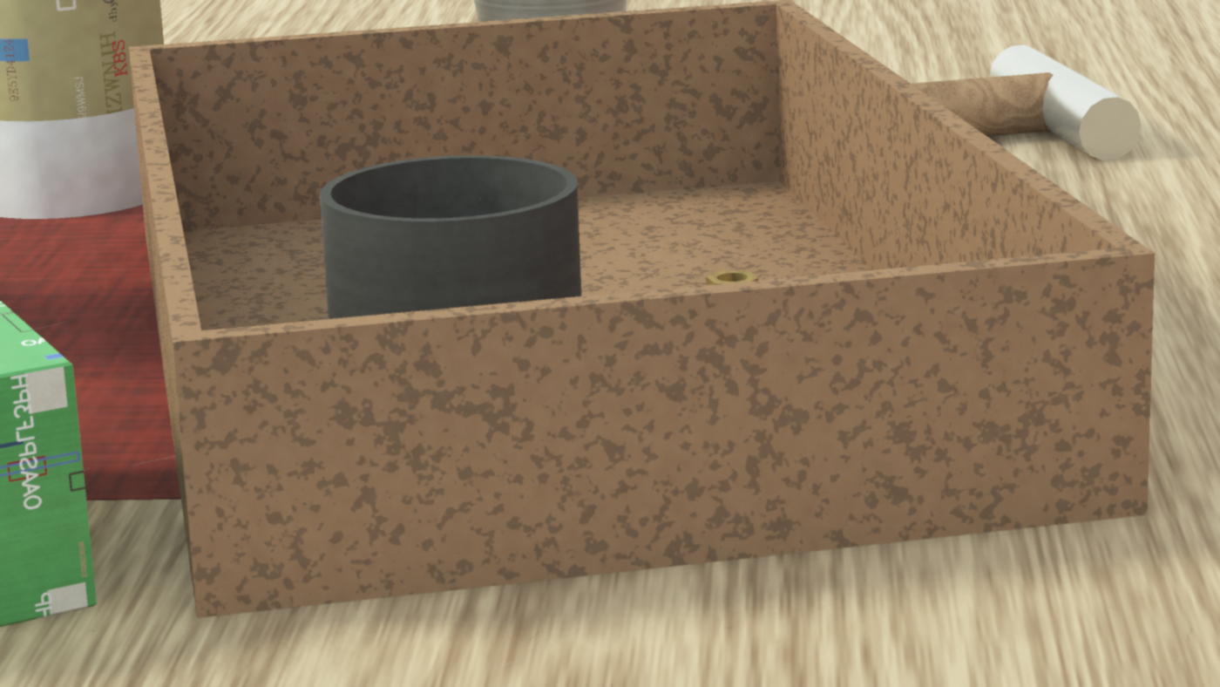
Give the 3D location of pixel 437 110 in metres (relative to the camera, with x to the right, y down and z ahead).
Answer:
(-0.067, -0.091, 1.059)

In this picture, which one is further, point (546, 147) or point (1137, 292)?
point (546, 147)

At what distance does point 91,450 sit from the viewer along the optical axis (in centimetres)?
82.8

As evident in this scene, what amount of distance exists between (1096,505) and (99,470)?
0.29m

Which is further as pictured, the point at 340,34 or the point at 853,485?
the point at 340,34

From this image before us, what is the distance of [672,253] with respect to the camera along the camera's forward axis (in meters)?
1.00

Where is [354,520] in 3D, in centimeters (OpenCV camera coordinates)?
(-6.6, 4.6, 70.4)

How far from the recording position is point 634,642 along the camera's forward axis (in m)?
0.68

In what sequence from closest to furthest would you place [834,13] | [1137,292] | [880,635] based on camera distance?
[880,635], [1137,292], [834,13]

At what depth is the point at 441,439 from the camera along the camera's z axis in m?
0.70

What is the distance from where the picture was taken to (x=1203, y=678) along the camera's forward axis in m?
0.65

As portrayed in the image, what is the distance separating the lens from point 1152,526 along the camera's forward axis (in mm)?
743

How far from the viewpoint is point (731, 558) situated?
0.73 m

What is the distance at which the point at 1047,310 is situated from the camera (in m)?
0.72

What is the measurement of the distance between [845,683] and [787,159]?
0.45 metres

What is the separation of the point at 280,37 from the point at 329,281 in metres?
0.30

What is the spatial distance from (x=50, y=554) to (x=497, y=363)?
12.6 centimetres

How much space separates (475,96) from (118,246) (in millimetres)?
150

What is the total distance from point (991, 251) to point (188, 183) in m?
0.35

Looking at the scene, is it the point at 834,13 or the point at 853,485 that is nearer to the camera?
the point at 853,485

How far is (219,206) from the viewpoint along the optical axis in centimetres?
105.3

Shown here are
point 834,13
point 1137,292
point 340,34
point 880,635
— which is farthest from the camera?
point 834,13

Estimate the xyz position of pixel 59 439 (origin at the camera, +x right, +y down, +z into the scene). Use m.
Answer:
(-0.141, 0.025, 0.696)
